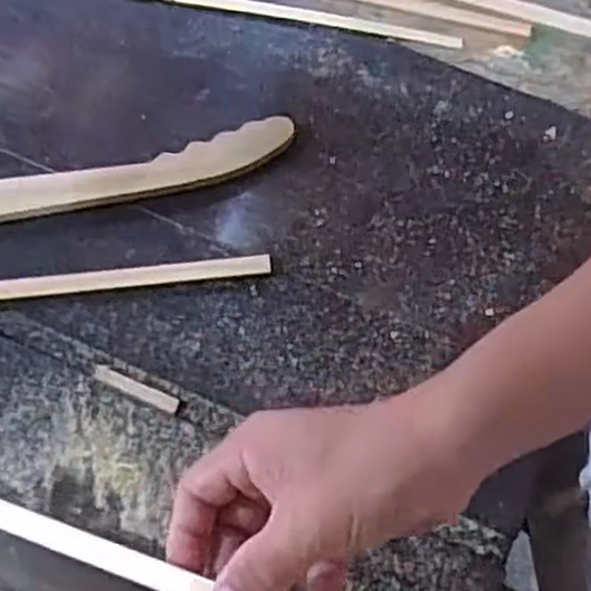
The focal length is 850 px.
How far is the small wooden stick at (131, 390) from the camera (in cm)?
55.3
